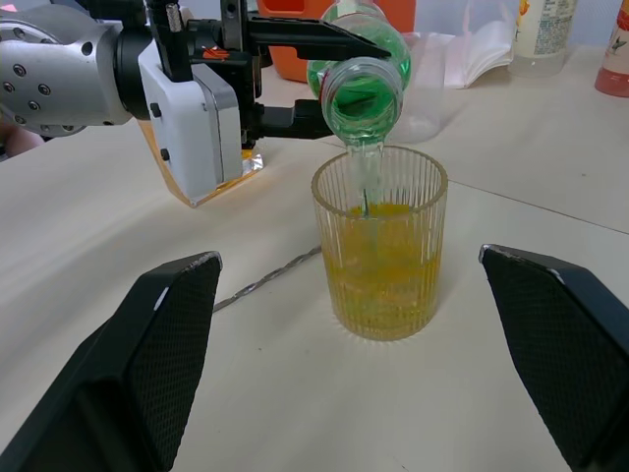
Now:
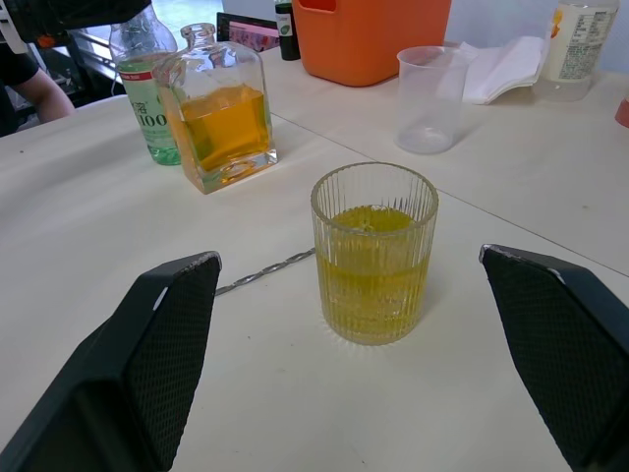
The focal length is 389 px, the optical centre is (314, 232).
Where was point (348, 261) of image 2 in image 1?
[358, 251]
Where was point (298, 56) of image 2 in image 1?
[270, 62]
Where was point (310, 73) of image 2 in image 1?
[284, 77]
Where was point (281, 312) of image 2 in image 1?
[289, 317]
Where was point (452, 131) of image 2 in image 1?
[437, 116]
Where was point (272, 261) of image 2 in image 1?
[273, 268]
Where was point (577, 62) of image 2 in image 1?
[550, 36]
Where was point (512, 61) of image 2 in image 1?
[485, 43]
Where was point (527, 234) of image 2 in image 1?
[529, 208]
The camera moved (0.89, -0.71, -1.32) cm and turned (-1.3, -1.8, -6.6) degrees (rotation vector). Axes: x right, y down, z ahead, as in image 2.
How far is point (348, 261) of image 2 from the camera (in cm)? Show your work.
Match in image 1: (358, 251)
Lens distortion: small
Corrected for the turn = (358, 251) rotated by (1.3, 1.8, 6.6) degrees = (368, 248)
Disparity in x = 368 − 348 = 20 px
Pixels from centre = 368 − 314 = 54 px
Depth = (focal length × move right − pixels from centre × move ahead) / disparity = (389 × 0.89 − 54 × (-1.32)) / 20 = (346.21 − (-71.28)) / 20 = 417.49 / 20 = 20.9 cm
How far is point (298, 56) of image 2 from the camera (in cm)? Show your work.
Match in image 1: (270, 62)
Lens distortion: small
Corrected for the turn = (270, 62) rotated by (1.3, 1.8, 6.6) degrees = (302, 49)
Disparity in y = 49 − 56 = -7 px, too small to triangulate
Depth by eye ≈ 70.1 cm
